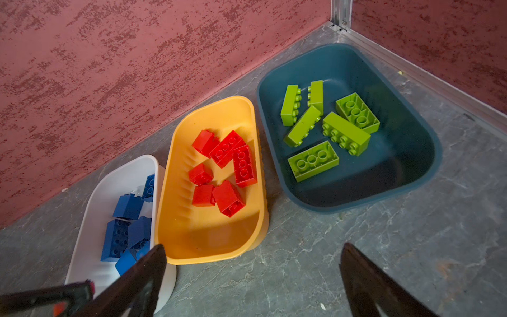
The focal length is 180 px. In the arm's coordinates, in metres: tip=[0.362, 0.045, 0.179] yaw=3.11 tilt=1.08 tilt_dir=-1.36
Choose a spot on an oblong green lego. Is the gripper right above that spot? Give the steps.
Oblong green lego: pixel (310, 117)
Spot straight below the gripper: (302, 266)
Error right in the image ~ 0.048 m
Error up in the image ~ 0.188 m
Image right, in the arm's axes = (cos(yaw), sin(yaw)) = (cos(3.11), sin(3.11)) = (-1.000, 0.032)
Image up, in the arm's axes = (-sin(yaw), cos(yaw)) = (-0.032, -1.000)
Move = error right * image right + error up * image up = 0.048 * (-1.000, 0.032) + 0.188 * (-0.032, -1.000) = (-0.054, -0.186) m
New position = tip + move = (0.362, 0.045) + (-0.054, -0.186) = (0.308, -0.141) m
Distance to move = sqrt((-0.054)**2 + (-0.186)**2) = 0.194 m
Lined up (within 0.02 m)? 0.194 >= 0.02, so no
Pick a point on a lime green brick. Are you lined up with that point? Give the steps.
Lime green brick: pixel (351, 138)
Spot straight below the gripper: (302, 266)
Error right in the image ~ 0.093 m
Error up in the image ~ 0.138 m
Image right, in the arm's axes = (cos(yaw), sin(yaw)) = (cos(3.11), sin(3.11)) = (-1.000, 0.032)
Image up, in the arm's axes = (-sin(yaw), cos(yaw)) = (-0.032, -1.000)
Move = error right * image right + error up * image up = 0.093 * (-1.000, 0.032) + 0.138 * (-0.032, -1.000) = (-0.097, -0.135) m
New position = tip + move = (0.362, 0.045) + (-0.097, -0.135) = (0.265, -0.090) m
Distance to move = sqrt((-0.097)**2 + (-0.135)**2) = 0.166 m
Lined up (within 0.02 m)? 0.166 >= 0.02, so no
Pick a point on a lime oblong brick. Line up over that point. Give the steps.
Lime oblong brick: pixel (352, 109)
Spot straight below the gripper: (302, 266)
Error right in the image ~ 0.109 m
Error up in the image ~ 0.189 m
Image right, in the arm's axes = (cos(yaw), sin(yaw)) = (cos(3.11), sin(3.11)) = (-1.000, 0.032)
Image up, in the arm's axes = (-sin(yaw), cos(yaw)) = (-0.032, -1.000)
Move = error right * image right + error up * image up = 0.109 * (-1.000, 0.032) + 0.189 * (-0.032, -1.000) = (-0.115, -0.186) m
New position = tip + move = (0.362, 0.045) + (-0.115, -0.186) = (0.247, -0.141) m
Distance to move = sqrt((-0.115)**2 + (-0.186)**2) = 0.219 m
Lined up to begin with (within 0.02 m)? 0.219 >= 0.02, so no
